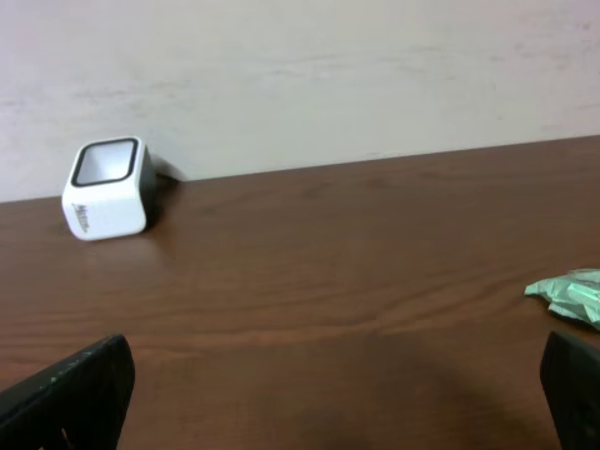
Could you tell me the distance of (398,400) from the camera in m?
0.264

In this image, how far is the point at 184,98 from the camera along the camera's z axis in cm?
57.2

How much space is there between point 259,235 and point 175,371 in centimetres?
18.9

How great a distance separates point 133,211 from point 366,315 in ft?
1.003

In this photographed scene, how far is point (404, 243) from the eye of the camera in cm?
41.6

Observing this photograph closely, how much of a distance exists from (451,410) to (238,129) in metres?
0.466

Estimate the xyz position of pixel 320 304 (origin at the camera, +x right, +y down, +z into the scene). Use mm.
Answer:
(19, 69, 356)

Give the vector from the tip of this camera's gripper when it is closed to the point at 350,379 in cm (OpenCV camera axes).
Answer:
(2.9, 7.5, 19.0)

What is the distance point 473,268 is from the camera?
367 mm

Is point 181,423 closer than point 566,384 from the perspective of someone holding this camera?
No

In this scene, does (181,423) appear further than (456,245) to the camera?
No

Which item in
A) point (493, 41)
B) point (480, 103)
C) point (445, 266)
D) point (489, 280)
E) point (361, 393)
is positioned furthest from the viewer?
point (480, 103)

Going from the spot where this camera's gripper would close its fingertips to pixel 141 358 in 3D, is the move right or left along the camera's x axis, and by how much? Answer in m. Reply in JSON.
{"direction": "left", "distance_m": 0.133}

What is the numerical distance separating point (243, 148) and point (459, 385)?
0.451m

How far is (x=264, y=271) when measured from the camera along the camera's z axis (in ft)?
1.338

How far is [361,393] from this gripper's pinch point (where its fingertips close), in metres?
0.199

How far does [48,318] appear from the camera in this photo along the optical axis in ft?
1.288

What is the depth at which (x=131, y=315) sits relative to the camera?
37.9 cm

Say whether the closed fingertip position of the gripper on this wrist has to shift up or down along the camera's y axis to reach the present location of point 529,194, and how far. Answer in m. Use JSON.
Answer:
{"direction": "up", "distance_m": 0.071}

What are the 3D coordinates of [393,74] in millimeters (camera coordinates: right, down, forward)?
(130, -210, 553)

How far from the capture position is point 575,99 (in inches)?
22.55

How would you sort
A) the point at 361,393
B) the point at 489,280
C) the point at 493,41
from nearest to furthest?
the point at 361,393, the point at 489,280, the point at 493,41

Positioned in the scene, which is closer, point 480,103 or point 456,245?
point 456,245

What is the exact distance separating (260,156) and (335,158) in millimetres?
113

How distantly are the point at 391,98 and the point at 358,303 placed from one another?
0.341 metres

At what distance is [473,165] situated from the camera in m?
0.551

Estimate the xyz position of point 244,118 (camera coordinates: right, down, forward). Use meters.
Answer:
(-0.078, -0.153, 0.585)
